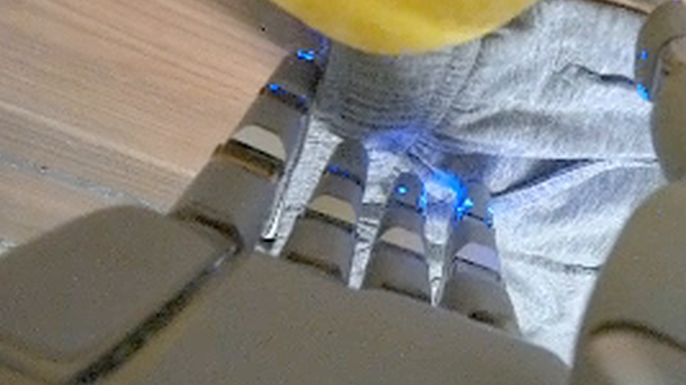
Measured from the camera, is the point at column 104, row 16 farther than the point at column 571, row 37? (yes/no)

Yes.

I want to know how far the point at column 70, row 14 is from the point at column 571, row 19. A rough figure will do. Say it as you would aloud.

Seventeen centimetres.

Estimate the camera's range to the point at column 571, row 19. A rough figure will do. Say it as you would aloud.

Fourteen centimetres.

